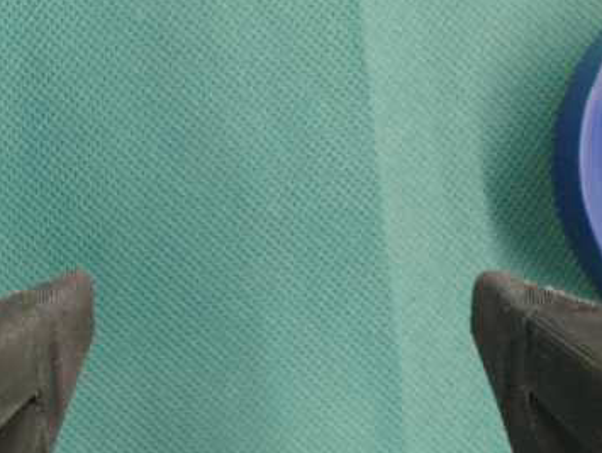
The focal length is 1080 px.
The spot at (136, 358) lies at roughly 0.21 meters from the camera.
The z-distance from the camera to the spot at (587, 250) is 0.20 meters.
Between the spot at (111, 318) and the spot at (540, 357), the one closer to the camera is the spot at (540, 357).
The estimated depth of the spot at (395, 160) from the camera is 0.21 meters.
A string stretched from the spot at (540, 357) to the spot at (395, 160) would measure 0.09 meters.
Judging by eye, the spot at (440, 296) is 0.21 meters from the camera.
The depth of the spot at (143, 218) is 0.21 meters.
